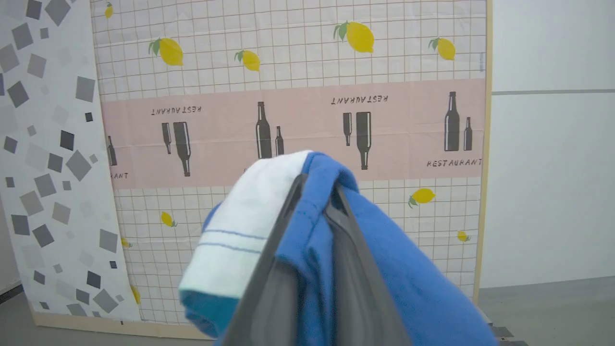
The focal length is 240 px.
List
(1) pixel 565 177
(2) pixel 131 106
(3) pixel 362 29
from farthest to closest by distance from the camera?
1. (1) pixel 565 177
2. (2) pixel 131 106
3. (3) pixel 362 29

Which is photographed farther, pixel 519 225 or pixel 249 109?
pixel 519 225

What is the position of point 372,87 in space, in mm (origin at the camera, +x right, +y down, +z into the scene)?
(201, -231, 711)

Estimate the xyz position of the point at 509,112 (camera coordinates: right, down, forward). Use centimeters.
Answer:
(74.0, -18.6, 82.6)

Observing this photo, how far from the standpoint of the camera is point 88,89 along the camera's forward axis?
0.747 m

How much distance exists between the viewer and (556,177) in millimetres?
846

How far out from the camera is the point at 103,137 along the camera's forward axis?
0.773m

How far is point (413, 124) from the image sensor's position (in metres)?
0.721

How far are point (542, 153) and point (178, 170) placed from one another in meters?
1.316

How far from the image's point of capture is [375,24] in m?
0.682

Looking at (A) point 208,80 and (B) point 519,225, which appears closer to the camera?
(A) point 208,80

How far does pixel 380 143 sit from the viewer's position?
0.734 m

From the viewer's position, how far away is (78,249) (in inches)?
33.52

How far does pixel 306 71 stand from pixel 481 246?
2.644 feet

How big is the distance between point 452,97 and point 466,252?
1.665ft

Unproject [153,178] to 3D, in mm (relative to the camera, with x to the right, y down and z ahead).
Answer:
(-520, 50, 789)

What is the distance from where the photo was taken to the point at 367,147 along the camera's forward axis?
738 mm

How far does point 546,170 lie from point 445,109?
538 mm

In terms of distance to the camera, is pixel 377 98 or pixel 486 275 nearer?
pixel 377 98

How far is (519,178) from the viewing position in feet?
2.807

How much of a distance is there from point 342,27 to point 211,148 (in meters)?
0.550

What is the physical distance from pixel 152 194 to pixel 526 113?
137.0 centimetres

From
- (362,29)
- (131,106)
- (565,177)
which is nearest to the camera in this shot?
(362,29)
